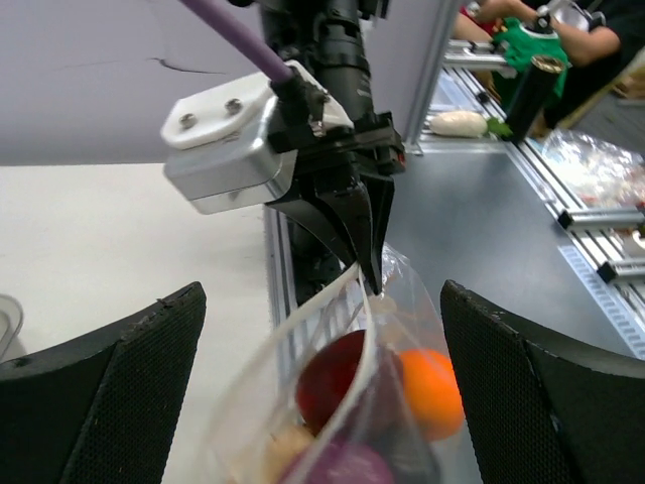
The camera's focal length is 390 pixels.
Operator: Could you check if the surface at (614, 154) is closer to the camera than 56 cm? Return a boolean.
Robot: False
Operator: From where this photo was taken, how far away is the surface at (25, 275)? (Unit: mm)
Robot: That's 527 mm.
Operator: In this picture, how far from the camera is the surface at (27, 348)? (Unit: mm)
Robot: 459 mm, roughly.
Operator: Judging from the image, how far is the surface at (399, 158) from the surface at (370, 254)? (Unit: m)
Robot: It comes to 0.060 m.
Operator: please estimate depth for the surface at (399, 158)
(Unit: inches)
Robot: Depth: 9.2 in.
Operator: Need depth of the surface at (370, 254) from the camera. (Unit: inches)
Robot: Estimated at 9.4 in.
